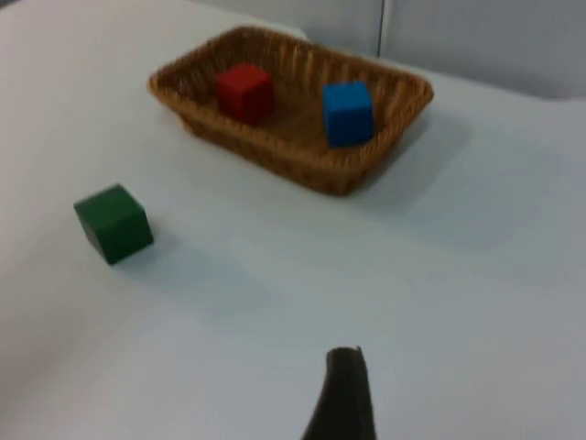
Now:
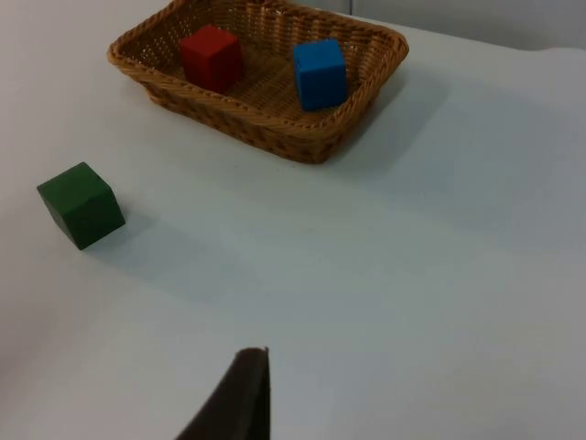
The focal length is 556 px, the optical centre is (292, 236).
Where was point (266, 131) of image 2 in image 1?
[294, 163]
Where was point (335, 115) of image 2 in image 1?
[361, 153]
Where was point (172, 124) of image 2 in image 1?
[203, 152]
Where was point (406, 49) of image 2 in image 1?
[431, 95]
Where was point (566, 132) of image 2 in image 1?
[583, 181]
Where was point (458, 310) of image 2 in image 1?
[472, 346]
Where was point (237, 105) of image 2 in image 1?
[267, 138]
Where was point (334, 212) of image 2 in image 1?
[355, 244]
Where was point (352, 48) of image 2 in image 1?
[379, 91]
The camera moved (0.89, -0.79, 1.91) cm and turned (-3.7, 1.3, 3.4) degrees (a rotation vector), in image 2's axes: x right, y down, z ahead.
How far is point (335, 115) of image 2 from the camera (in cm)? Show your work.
Match in image 1: (361, 153)
Lens distortion: small
Corrected for the turn = (361, 153) rotated by (3.7, -1.3, -3.4) degrees = (343, 113)
Shift in x = 343 - 335 = 8 px, too small to triangulate
Depth ≈ 52.3 cm
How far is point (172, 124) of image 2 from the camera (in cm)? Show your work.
Match in image 1: (203, 152)
Lens distortion: small
Corrected for the turn = (203, 152) rotated by (3.7, -1.3, -3.4) degrees = (183, 120)
Shift in x = 183 - 172 = 11 px
Pixels from centre = 183 - 292 = -109 px
Depth = (focal length * move right - pixels from centre * move ahead) / shift = (556 * 0.89 - (-109) * 1.91) / 11 = (494.84 - (-208.19)) / 11 = 703.03 / 11 = 63.9 cm
